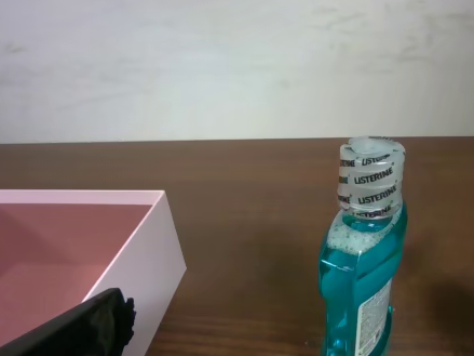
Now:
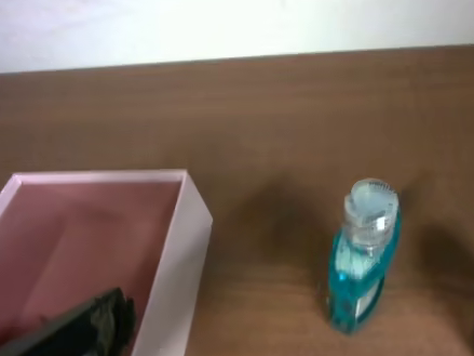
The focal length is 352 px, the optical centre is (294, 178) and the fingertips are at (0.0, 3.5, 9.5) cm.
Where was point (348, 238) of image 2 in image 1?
[343, 207]
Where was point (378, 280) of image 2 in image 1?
[386, 284]
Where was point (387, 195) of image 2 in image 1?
[390, 145]
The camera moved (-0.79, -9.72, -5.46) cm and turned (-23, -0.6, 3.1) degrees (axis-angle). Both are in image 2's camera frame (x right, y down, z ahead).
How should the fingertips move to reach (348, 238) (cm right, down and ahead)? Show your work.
In image 1: (343, 207)
Lens distortion: small
With the camera's turn undone = (343, 207) rotated by (23, 0.6, -3.1) degrees = (347, 59)
Parallax in y = 59 - 238 = -179 px
Pixels from centre = 59 - 178 = -119 px
Depth = (focal length · move down - pixels from centre · move ahead) / parallax = (352 · (-9.72) - (-119) · (-5.46)) / (-179) = (-3421.44 - 649.74) / (-179) = -4071.18 / (-179) = 22.7 cm
Right of the camera = (x - centre x) · depth / focal length = (348 - 294) · 22.7 / 352 = 3.5 cm
Down from the camera = (y - centre y) · depth / focal length = (238 - 178) · 22.7 / 352 = 3.9 cm
From the fingertips = (right, down, depth) - fingertips = (3.5, 3.9, 22.7) - (0.0, 3.5, 9.5) = (3.5, 0.4, 13.2) cm
Between the fingers? no
